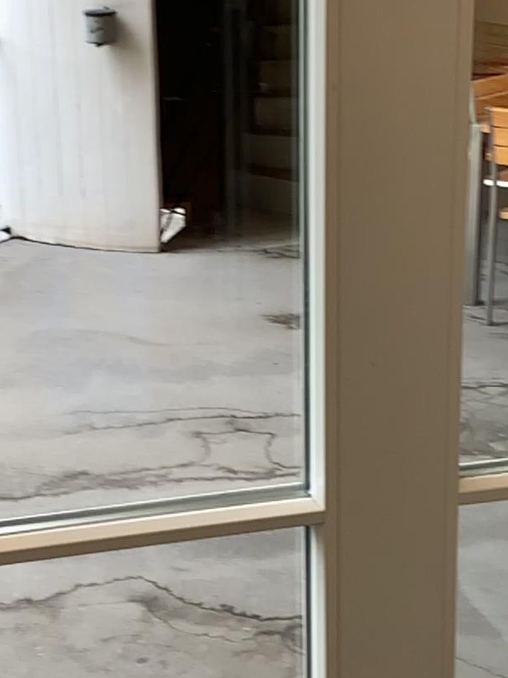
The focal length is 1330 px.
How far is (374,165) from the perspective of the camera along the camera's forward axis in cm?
141

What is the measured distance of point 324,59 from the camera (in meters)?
1.37

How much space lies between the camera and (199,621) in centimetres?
311

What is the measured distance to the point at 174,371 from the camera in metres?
4.18

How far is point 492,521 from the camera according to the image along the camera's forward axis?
9.67 ft

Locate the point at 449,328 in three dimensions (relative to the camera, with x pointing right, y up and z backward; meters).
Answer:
(0.21, 0.01, -1.49)

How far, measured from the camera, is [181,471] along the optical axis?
397cm

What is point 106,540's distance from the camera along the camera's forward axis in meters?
1.41

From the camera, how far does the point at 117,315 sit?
4097 mm

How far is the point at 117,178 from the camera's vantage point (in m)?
3.99
